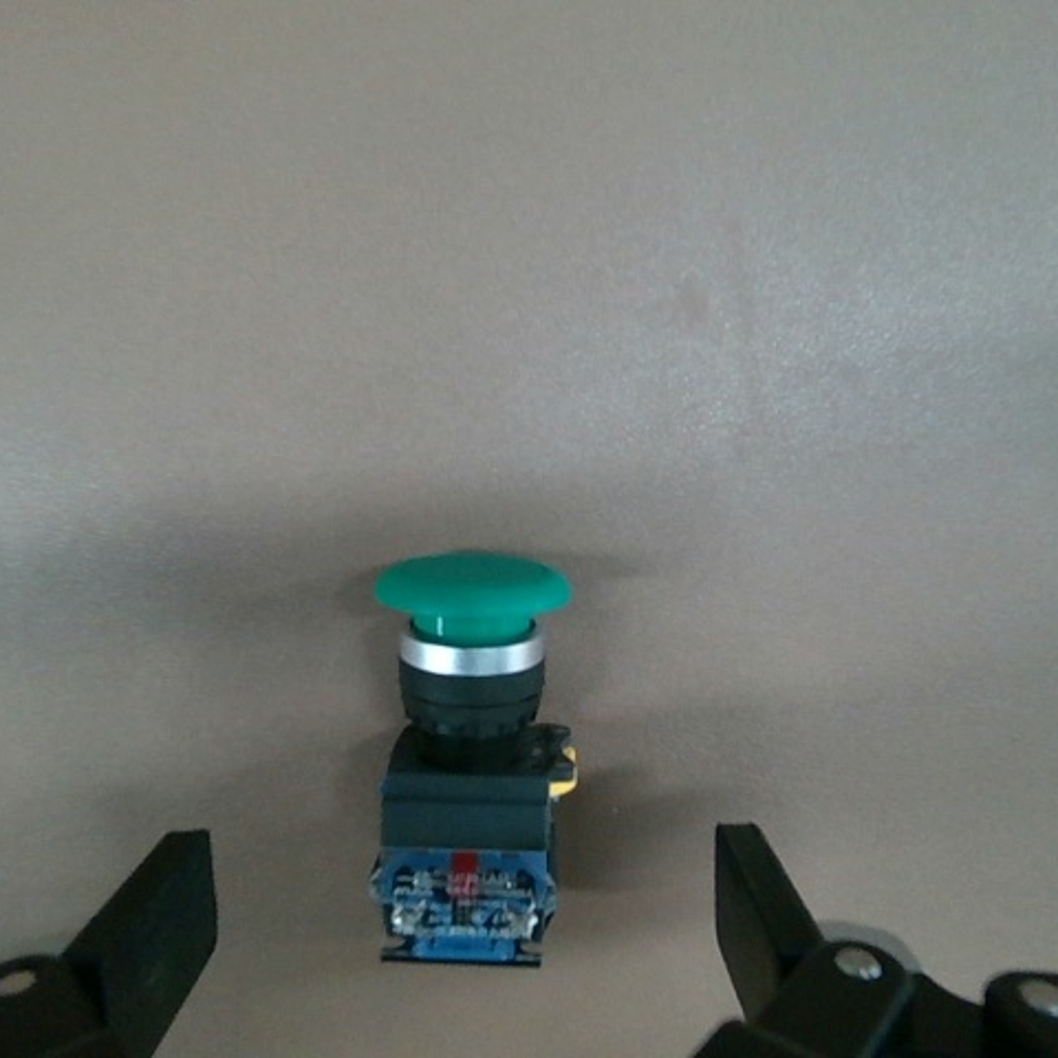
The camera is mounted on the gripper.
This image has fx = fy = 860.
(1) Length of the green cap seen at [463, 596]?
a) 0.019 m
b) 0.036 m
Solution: b)
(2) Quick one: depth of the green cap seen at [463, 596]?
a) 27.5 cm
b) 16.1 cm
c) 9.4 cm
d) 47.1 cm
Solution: b)
